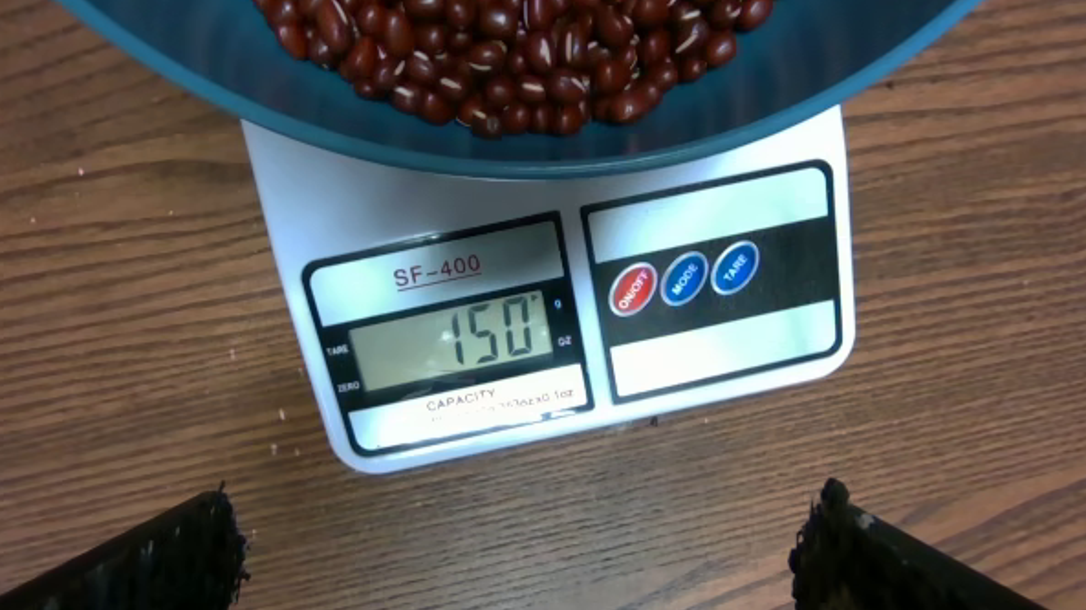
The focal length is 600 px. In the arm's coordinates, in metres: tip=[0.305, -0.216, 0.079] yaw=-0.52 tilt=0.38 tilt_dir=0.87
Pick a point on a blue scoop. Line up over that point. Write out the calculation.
Blue scoop: pixel (843, 33)
Spot straight below the gripper: (510, 417)
Offset right in the image ~ 0.048 m
Offset up in the image ~ 0.078 m
Image right, in the arm's axes = (cos(yaw), sin(yaw)) = (cos(-0.52), sin(-0.52)) = (0.868, -0.497)
Image up, in the arm's axes = (-sin(yaw), cos(yaw)) = (0.497, 0.868)
Move = offset right * image right + offset up * image up = 0.048 * (0.868, -0.497) + 0.078 * (0.497, 0.868) = (0.080, 0.044) m
New position = tip + move = (0.305, -0.216) + (0.080, 0.044) = (0.385, -0.172) m
Length of the move = sqrt(0.080**2 + 0.044**2) = 0.091 m
Lined up already (within 0.02 m)? 0.091 >= 0.02, so no
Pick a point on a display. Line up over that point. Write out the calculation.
Display: pixel (451, 341)
Spot straight below the gripper: (510, 417)
Offset right in the image ~ -0.016 m
Offset up in the image ~ 0.022 m
Image right, in the arm's axes = (cos(yaw), sin(yaw)) = (cos(-0.52), sin(-0.52)) = (0.868, -0.497)
Image up, in the arm's axes = (-sin(yaw), cos(yaw)) = (0.497, 0.868)
Move = offset right * image right + offset up * image up = -0.016 * (0.868, -0.497) + 0.022 * (0.497, 0.868) = (-0.003, 0.027) m
New position = tip + move = (0.305, -0.216) + (-0.003, 0.027) = (0.302, -0.189) m
Length of the move = sqrt((-0.003)**2 + 0.027**2) = 0.027 m
Lined up already (within 0.02 m)? 0.027 >= 0.02, so no
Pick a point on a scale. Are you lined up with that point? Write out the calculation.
Scale: pixel (524, 310)
Spot straight below the gripper: (510, 417)
Offset right in the image ~ 0.003 m
Offset up in the image ~ 0.031 m
Image right, in the arm's axes = (cos(yaw), sin(yaw)) = (cos(-0.52), sin(-0.52)) = (0.868, -0.497)
Image up, in the arm's axes = (-sin(yaw), cos(yaw)) = (0.497, 0.868)
Move = offset right * image right + offset up * image up = 0.003 * (0.868, -0.497) + 0.031 * (0.497, 0.868) = (0.018, 0.025) m
New position = tip + move = (0.305, -0.216) + (0.018, 0.025) = (0.323, -0.191) m
Length of the move = sqrt(0.018**2 + 0.025**2) = 0.031 m
Lined up (within 0.02 m)? 0.031 >= 0.02, so no
